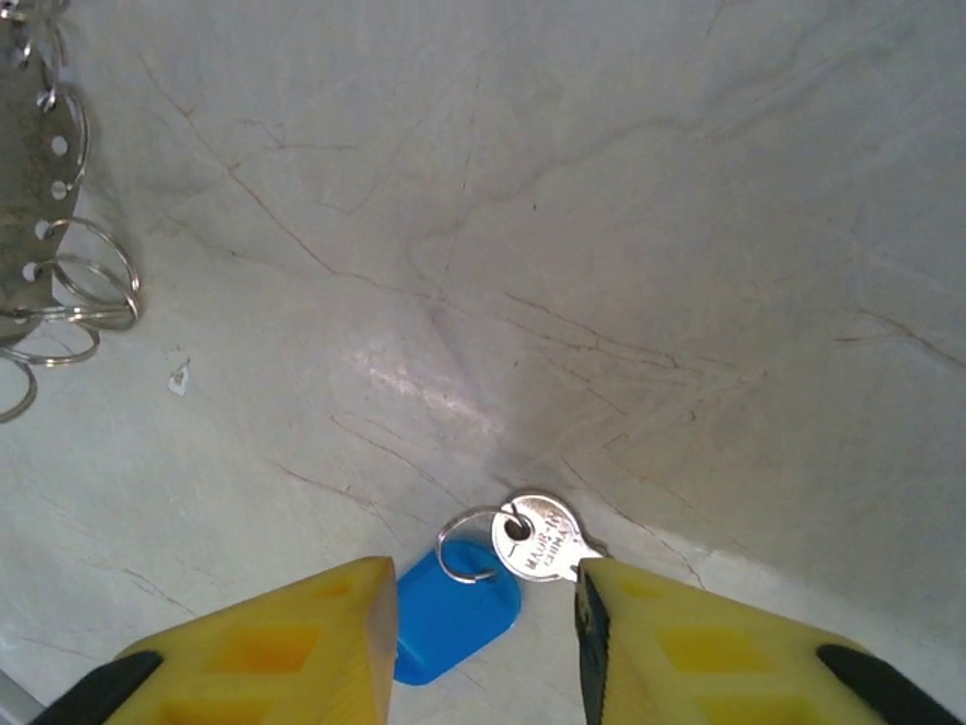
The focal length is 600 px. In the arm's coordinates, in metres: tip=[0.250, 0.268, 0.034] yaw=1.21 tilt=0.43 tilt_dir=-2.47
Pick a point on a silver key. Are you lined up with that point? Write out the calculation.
Silver key: at (536, 539)
Going straight down, the gripper lands at: (528, 520)
Error right in the picture ~ 0.001 m
Error up in the picture ~ -0.004 m
Picture right, in the arm's axes = (cos(yaw), sin(yaw)) = (cos(1.21), sin(1.21)) = (0.353, 0.936)
Picture up, in the arm's axes = (-sin(yaw), cos(yaw)) = (-0.936, 0.353)
Move = error right * picture right + error up * picture up = 0.001 * (0.353, 0.936) + (-0.004) * (-0.936, 0.353) = (0.004, 0.000) m
New position = tip + move = (0.250, 0.268) + (0.004, 0.000) = (0.254, 0.268) m
Distance to move = sqrt(0.004**2 + 0.000**2) = 0.004 m
Lined up (within 0.02 m)? 0.004 < 0.02, so yes
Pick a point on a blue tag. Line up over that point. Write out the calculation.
Blue tag: at (453, 627)
Going straight down, the gripper lands at: (528, 520)
Error right in the picture ~ -0.016 m
Error up in the picture ~ -0.028 m
Picture right, in the arm's axes = (cos(yaw), sin(yaw)) = (cos(1.21), sin(1.21)) = (0.353, 0.936)
Picture up, in the arm's axes = (-sin(yaw), cos(yaw)) = (-0.936, 0.353)
Move = error right * picture right + error up * picture up = -0.016 * (0.353, 0.936) + (-0.028) * (-0.936, 0.353) = (0.021, -0.025) m
New position = tip + move = (0.250, 0.268) + (0.021, -0.025) = (0.271, 0.243) m
Distance to move = sqrt(0.021**2 + (-0.025)**2) = 0.033 m
Already lined up (within 0.02 m)? 0.033 >= 0.02, so no
